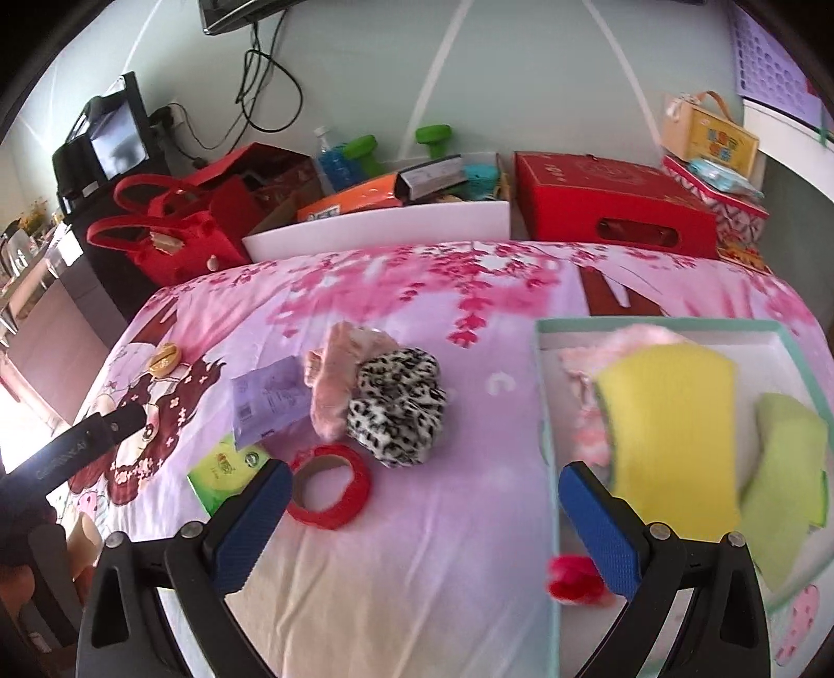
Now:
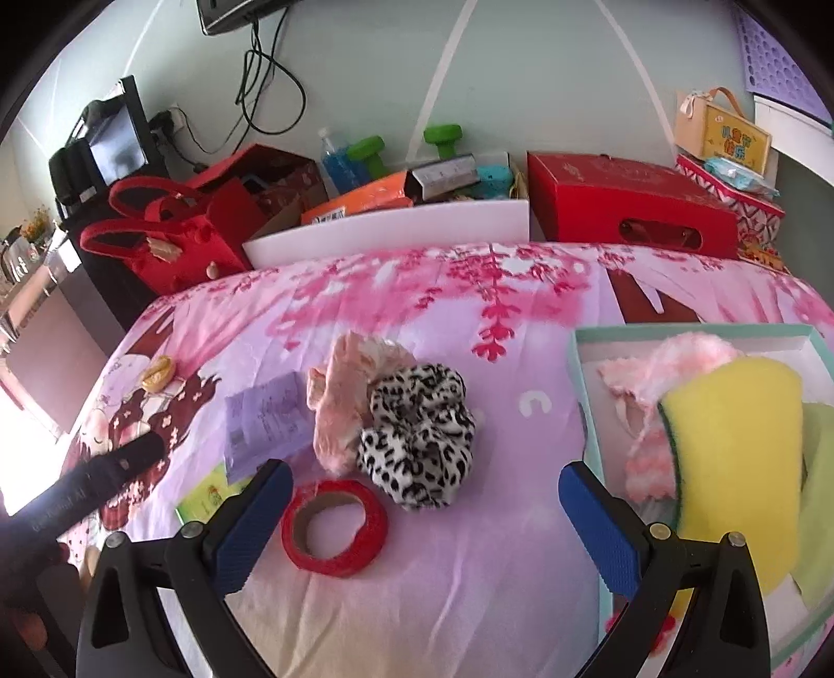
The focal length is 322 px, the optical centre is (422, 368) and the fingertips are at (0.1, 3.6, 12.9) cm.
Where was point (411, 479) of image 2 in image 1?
[389, 439]
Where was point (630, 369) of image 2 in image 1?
[587, 356]
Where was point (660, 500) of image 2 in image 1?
[604, 468]
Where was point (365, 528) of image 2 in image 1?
[352, 485]
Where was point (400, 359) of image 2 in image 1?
[384, 344]
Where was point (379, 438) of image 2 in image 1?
[365, 406]
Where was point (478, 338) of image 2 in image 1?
[454, 327]
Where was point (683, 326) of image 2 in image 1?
[644, 319]
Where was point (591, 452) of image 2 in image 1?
[544, 424]
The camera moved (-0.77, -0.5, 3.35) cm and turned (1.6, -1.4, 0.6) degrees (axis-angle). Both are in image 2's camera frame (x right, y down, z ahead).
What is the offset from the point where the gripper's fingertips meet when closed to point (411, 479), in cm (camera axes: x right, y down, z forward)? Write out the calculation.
Match in image 1: (389, 439)
Lens distortion: too large to triangulate
Estimated depth ≈ 12.2 cm
Right of the camera ≈ -0.5 cm
Down from the camera ≈ 4.4 cm
Offset = (right, down, depth) - fingertips = (-0.5, 4.4, 12.2) - (0.1, 3.6, 12.9) = (-0.6, 0.8, -0.7) cm
Between the fingers? yes
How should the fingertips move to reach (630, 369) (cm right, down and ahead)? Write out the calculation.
Match in image 1: (587, 356)
Lens distortion: too large to triangulate
Estimated depth ≈ 16.9 cm
Right of the camera ≈ 12.9 cm
Down from the camera ≈ 0.1 cm
Offset = (right, down, depth) - fingertips = (12.9, 0.1, 16.9) - (0.1, 3.6, 12.9) = (12.8, -3.5, 4.0) cm
Between the fingers? no
